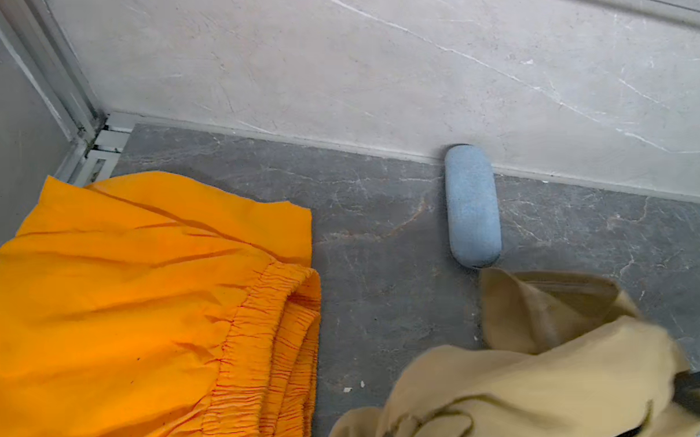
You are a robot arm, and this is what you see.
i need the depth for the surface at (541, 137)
~48.2cm
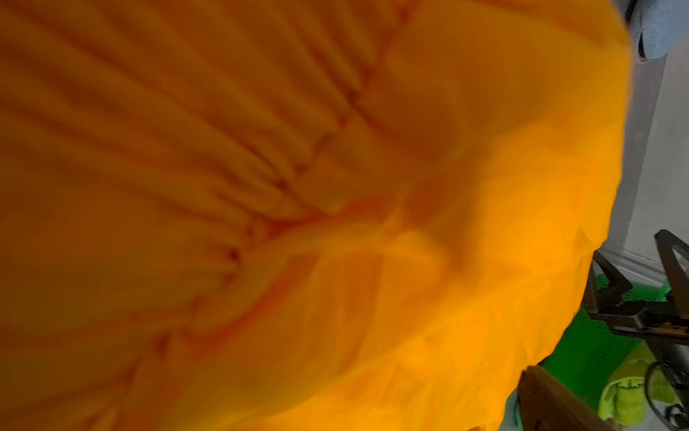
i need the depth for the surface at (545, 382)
~7.9cm
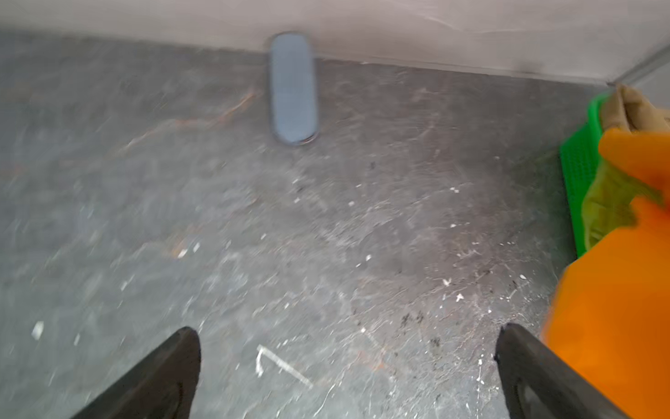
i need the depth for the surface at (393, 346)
~37.9cm
